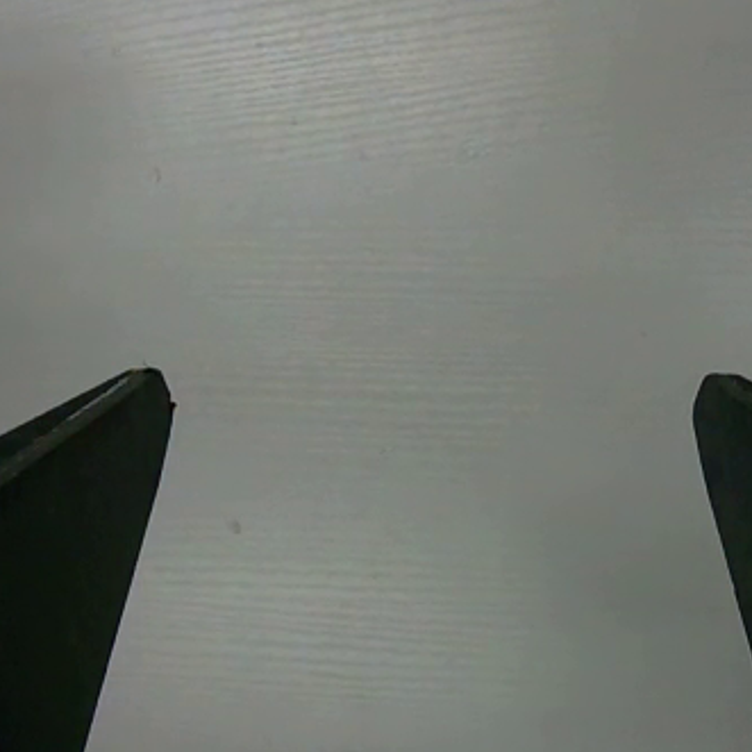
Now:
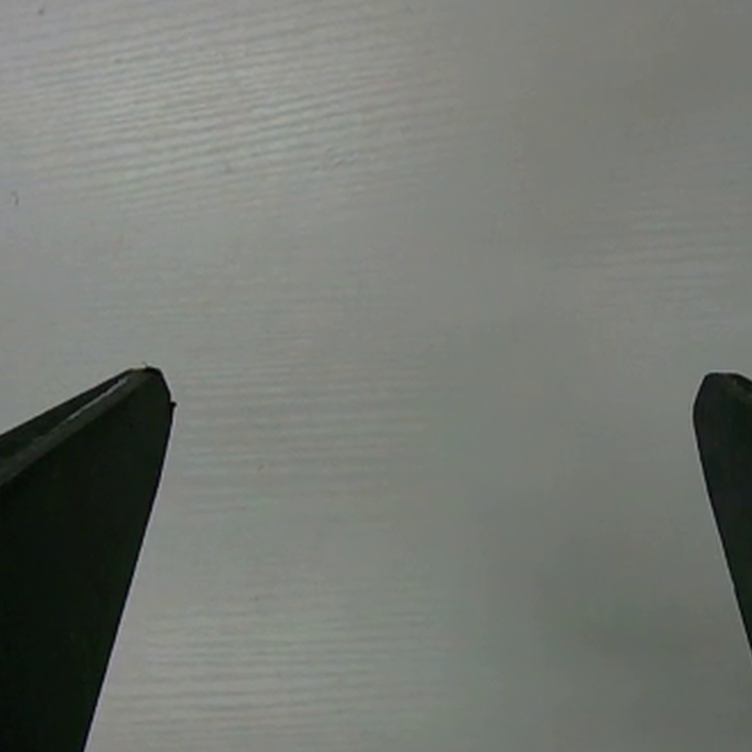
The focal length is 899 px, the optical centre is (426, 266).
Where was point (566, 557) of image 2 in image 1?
[686, 562]
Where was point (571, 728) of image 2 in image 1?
[681, 728]
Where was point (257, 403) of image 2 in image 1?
[384, 388]
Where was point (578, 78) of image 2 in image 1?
[725, 77]
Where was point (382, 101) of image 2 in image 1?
[520, 94]
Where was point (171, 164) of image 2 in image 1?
[307, 149]
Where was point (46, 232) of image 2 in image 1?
[186, 211]
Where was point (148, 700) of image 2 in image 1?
[270, 662]
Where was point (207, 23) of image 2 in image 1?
[347, 10]
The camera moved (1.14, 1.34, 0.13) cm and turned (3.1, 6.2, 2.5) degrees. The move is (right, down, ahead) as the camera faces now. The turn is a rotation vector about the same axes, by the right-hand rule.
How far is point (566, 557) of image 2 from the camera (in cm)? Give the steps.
Match in image 1: (686, 562)
Lens distortion: small
With the camera's turn undone = (686, 562) rotated by (-3.1, -6.2, -2.5) degrees = (601, 599)
Disparity in y = 599 − 557 = 42 px
Pixels from centre = 599 − 266 = 333 px
Depth = (focal length × move down − pixels from centre × move ahead) / disparity = (899 × 1.34 − 333 × 0.13) / 42 = (1204.66 − 43.29) / 42 = 1161.37 / 42 = 27.7 cm
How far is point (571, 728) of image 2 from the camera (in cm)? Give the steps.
Match in image 1: (681, 728)
Lens distortion: small
With the camera's turn undone = (681, 728) rotated by (-3.1, -6.2, -2.5) degrees = (605, 769)
Disparity in y = 769 − 728 = 41 px
Pixels from centre = 769 − 266 = 503 px
Depth = (focal length × move down − pixels from centre × move ahead) / disparity = (899 × 1.34 − 503 × 0.13) / 41 = (1204.66 − 65.39) / 41 = 1139.27 / 41 = 27.8 cm
